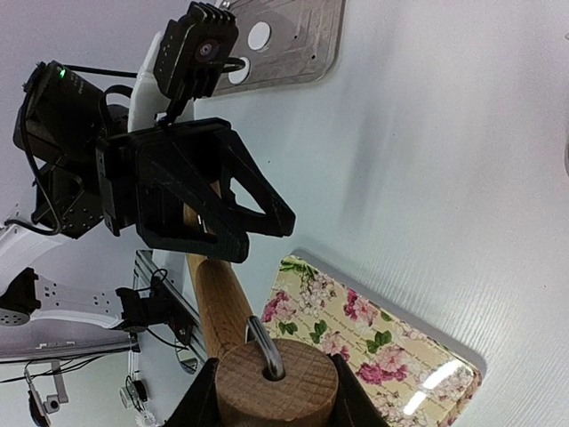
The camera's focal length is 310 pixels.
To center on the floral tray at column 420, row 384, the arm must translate right.
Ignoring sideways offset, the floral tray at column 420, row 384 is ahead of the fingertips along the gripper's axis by 10.5 cm.
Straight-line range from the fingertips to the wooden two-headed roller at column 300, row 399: 3.4 cm.
